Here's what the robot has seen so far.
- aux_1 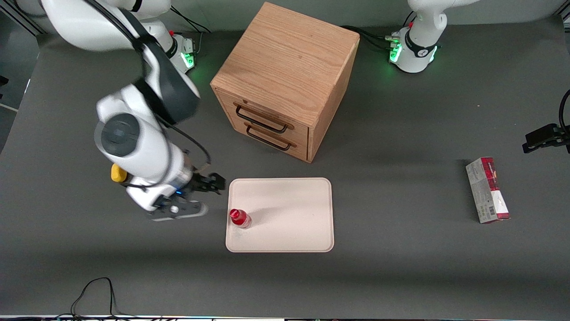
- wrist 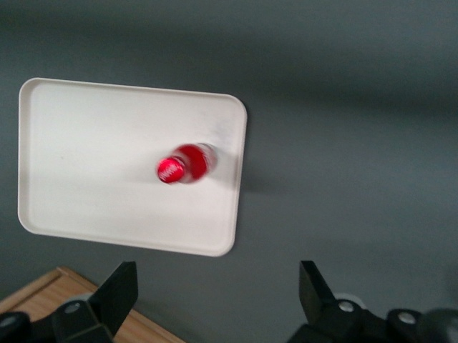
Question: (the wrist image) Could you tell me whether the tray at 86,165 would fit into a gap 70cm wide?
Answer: Yes

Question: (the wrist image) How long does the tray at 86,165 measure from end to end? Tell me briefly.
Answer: It comes to about 38.1cm.

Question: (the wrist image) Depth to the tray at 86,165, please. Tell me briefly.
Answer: The camera is 46.3cm from the tray at 86,165.

